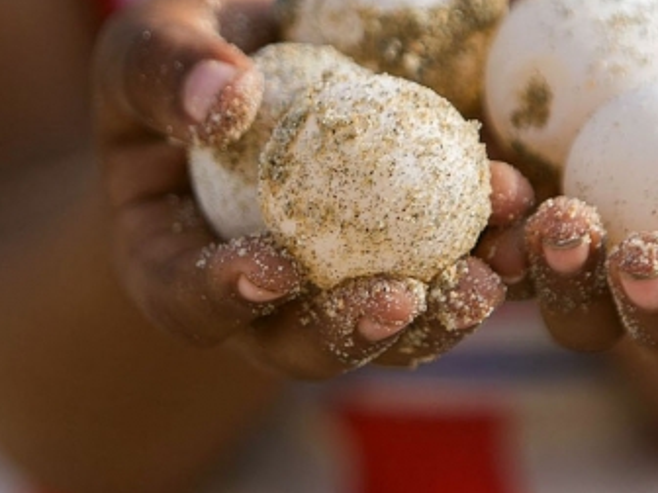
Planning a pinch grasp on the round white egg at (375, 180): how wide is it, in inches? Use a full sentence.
A grasp on the round white egg at (375, 180) requires a jaw opening of about 1.7 in.

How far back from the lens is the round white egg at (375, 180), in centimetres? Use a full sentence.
In camera coordinates, the round white egg at (375, 180) has a depth of 42.9 cm.

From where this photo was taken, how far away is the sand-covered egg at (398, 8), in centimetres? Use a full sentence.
Looking through the camera, the sand-covered egg at (398, 8) is about 47.0 cm away.

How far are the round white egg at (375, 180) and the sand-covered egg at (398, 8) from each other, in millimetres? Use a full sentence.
The round white egg at (375, 180) and the sand-covered egg at (398, 8) sit about 53 mm from each other.

